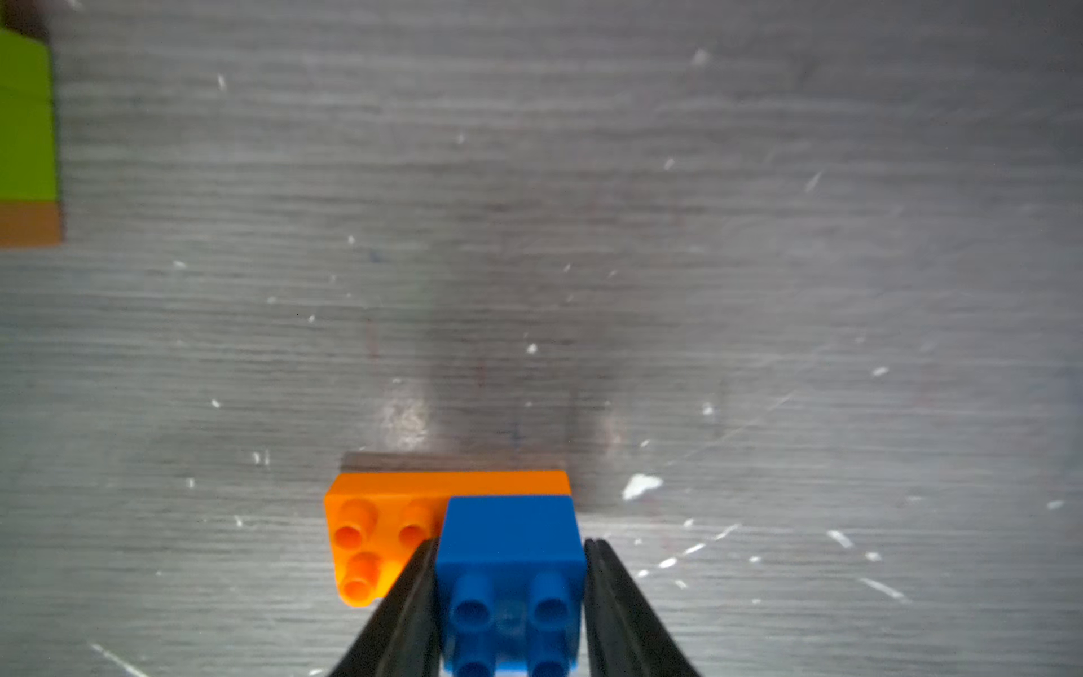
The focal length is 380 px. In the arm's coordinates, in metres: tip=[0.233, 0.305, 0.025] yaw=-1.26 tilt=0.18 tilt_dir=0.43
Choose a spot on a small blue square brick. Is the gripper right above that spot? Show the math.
Small blue square brick: at (509, 555)
Going straight down, the gripper lands at: (529, 556)
Error right in the picture: about -0.004 m
Error up in the picture: about 0.010 m
Picture right, in the arm's axes = (cos(yaw), sin(yaw)) = (cos(-1.26), sin(-1.26)) = (0.306, -0.952)
Picture up, in the arm's axes = (-sin(yaw), cos(yaw)) = (0.952, 0.306)
Move = error right * picture right + error up * picture up = -0.004 * (0.306, -0.952) + 0.010 * (0.952, 0.306) = (0.008, 0.007) m
Goal = tip + move = (0.233, 0.305) + (0.008, 0.007) = (0.241, 0.312) m
Length of the move = sqrt(0.008^2 + 0.007^2) = 0.011 m
Lined up (within 0.02 m)? 0.011 < 0.02, so yes
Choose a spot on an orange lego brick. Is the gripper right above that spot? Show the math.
Orange lego brick: at (385, 509)
Going straight down, the gripper lands at: (529, 556)
Error right in the picture: about -0.038 m
Error up in the picture: about 0.008 m
Picture right, in the arm's axes = (cos(yaw), sin(yaw)) = (cos(-1.26), sin(-1.26)) = (0.306, -0.952)
Picture up, in the arm's axes = (-sin(yaw), cos(yaw)) = (0.952, 0.306)
Move = error right * picture right + error up * picture up = -0.038 * (0.306, -0.952) + 0.008 * (0.952, 0.306) = (-0.004, 0.039) m
Goal = tip + move = (0.233, 0.305) + (-0.004, 0.039) = (0.229, 0.344) m
Length of the move = sqrt((-0.004)^2 + 0.039^2) = 0.039 m
Lined up (within 0.02 m)? 0.039 >= 0.02, so no
